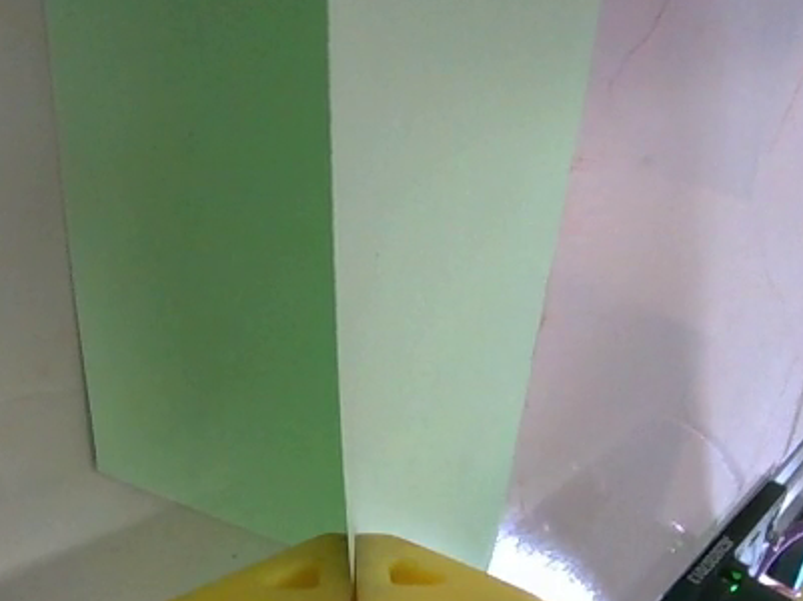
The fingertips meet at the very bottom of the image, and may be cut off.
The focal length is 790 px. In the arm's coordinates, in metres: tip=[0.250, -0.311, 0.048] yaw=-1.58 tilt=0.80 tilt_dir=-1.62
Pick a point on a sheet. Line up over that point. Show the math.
Sheet: pixel (471, 183)
Where the gripper would land: (202, 460)
Offset right in the image ≈ 0.056 m
Offset up in the image ≈ 0.028 m
Image right, in the arm's axes = (cos(yaw), sin(yaw)) = (cos(-1.58), sin(-1.58)) = (-0.009, -1.000)
Image up, in the arm's axes = (-sin(yaw), cos(yaw)) = (1.000, -0.009)
Move = offset right · image right + offset up · image up = 0.056 · (-0.009, -1.000) + 0.028 · (1.000, -0.009) = (0.027, -0.056) m
New position = tip + move = (0.250, -0.311) + (0.027, -0.056) = (0.277, -0.367) m
Distance to move = √(0.027² + (-0.056)²) = 0.062 m
Lined up already (within 0.02 m)? 0.062 ≥ 0.02, so no
